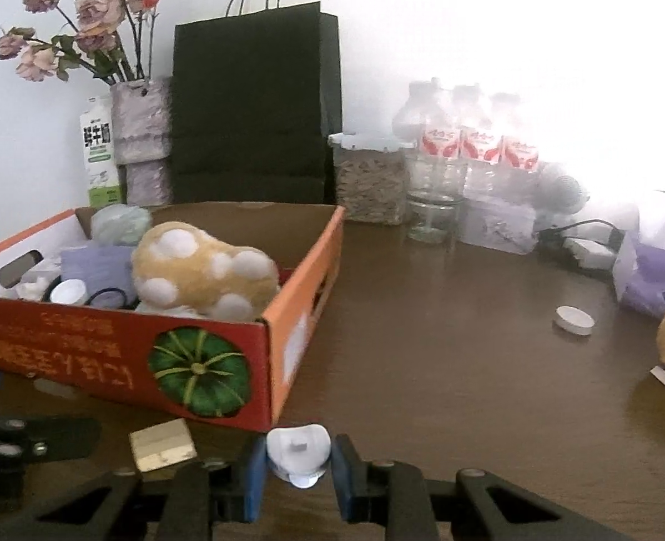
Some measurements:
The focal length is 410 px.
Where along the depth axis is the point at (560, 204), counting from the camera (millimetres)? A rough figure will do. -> Looks like 554 millimetres.
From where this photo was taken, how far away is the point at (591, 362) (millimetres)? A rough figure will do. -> Approximately 290 millimetres.
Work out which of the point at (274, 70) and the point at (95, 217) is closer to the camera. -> That would be the point at (95, 217).
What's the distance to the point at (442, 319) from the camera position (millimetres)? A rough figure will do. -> About 343 millimetres from the camera.
